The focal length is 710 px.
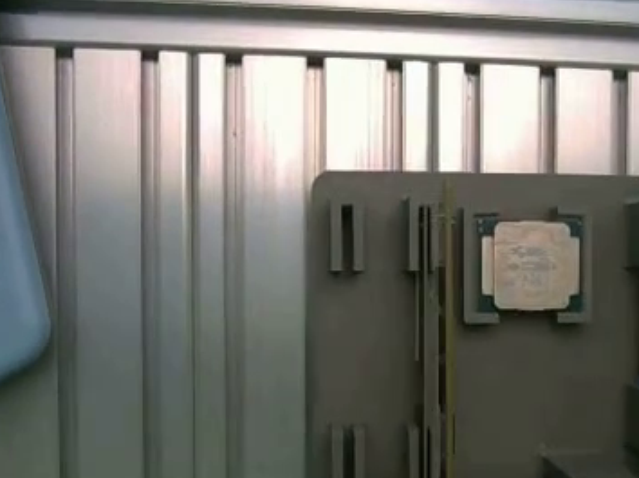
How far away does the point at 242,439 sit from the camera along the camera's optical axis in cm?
35.4

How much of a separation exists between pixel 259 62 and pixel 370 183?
0.268 ft

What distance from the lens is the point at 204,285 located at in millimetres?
358

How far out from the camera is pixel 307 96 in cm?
36.8

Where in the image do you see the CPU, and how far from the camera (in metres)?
(524, 266), 0.337 metres

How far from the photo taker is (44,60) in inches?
14.34

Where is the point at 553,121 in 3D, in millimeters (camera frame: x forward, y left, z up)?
(364, -122, 61)

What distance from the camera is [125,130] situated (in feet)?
1.191

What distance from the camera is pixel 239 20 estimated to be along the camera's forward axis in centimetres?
36.8

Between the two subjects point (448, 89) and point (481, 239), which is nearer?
point (481, 239)

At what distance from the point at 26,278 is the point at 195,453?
11.4 cm

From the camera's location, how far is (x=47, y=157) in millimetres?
361

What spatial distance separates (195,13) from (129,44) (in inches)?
1.40

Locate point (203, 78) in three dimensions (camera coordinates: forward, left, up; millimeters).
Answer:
(365, 56, 78)

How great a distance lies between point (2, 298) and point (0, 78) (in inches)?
3.86

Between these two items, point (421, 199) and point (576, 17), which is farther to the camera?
point (576, 17)

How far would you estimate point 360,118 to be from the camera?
363 mm

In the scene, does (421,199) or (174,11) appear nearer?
(421,199)
